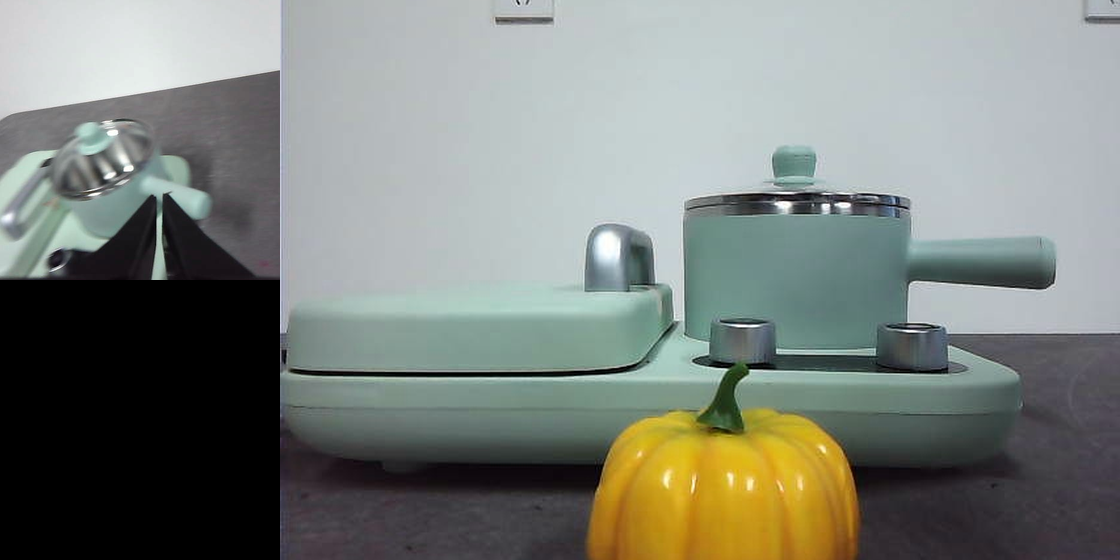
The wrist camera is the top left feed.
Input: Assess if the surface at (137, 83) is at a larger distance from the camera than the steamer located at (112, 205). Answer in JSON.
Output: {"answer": true}
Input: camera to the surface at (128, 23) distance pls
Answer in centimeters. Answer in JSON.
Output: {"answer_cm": 72.8}
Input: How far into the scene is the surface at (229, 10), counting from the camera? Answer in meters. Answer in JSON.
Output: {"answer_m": 0.631}
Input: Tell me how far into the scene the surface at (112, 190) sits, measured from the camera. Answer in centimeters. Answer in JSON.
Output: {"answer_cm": 31.9}
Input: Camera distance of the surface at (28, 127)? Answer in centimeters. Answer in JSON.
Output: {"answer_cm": 91.6}
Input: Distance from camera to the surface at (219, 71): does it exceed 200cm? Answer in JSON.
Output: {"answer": false}
